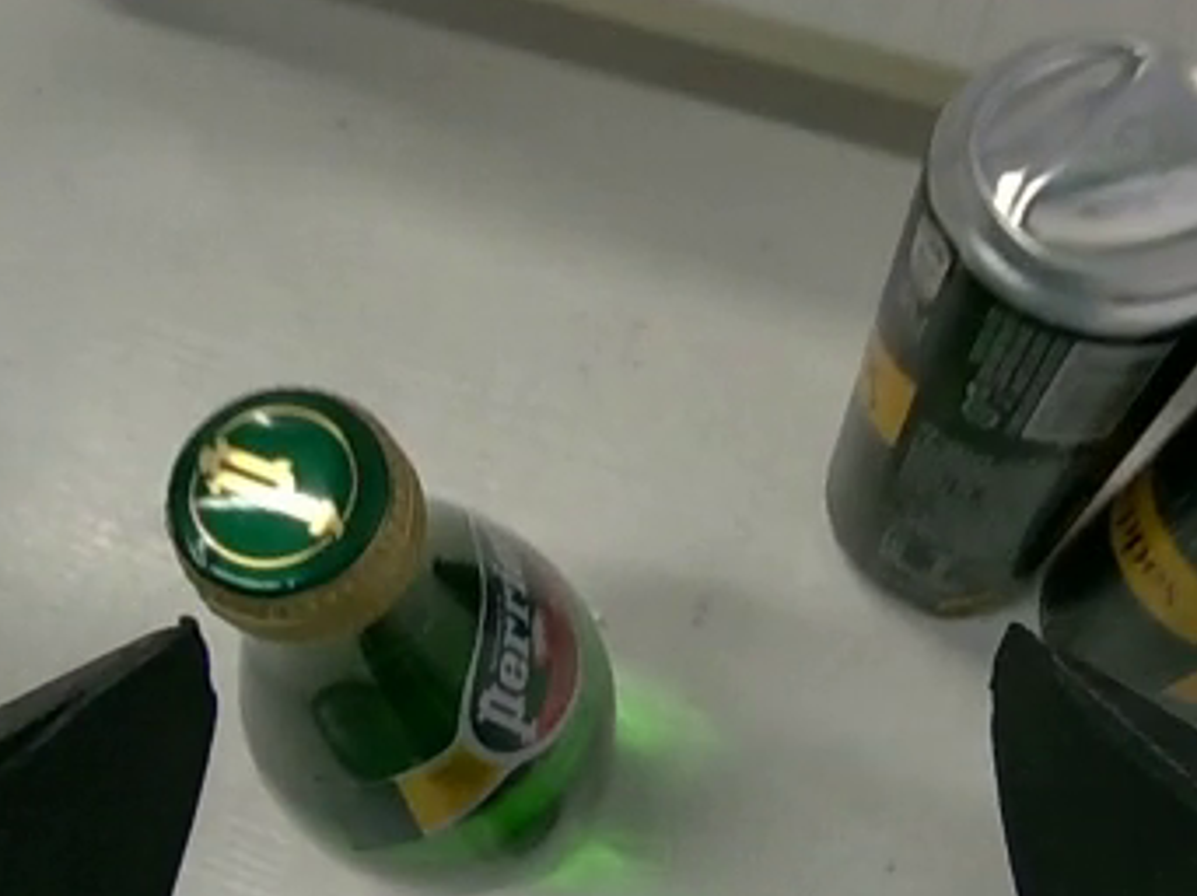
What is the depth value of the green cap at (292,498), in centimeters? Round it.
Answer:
15 centimeters
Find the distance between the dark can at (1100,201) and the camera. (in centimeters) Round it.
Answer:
21 centimeters
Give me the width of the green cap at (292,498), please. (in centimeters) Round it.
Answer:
3 centimeters
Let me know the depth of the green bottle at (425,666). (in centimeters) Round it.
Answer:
19 centimeters
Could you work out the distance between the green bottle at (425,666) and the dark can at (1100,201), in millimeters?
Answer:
121 millimeters
